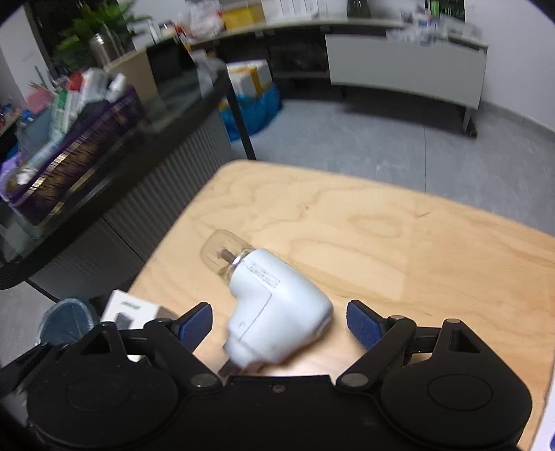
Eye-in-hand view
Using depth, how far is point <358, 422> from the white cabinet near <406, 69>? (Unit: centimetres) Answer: 101.1 cm.
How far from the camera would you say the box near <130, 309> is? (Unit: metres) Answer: 0.160 m.
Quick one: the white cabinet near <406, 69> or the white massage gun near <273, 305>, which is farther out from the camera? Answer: The white cabinet.
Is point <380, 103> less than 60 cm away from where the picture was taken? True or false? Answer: False.
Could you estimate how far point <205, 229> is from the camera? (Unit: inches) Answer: 9.6 in.
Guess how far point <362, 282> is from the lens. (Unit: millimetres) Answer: 185 mm.
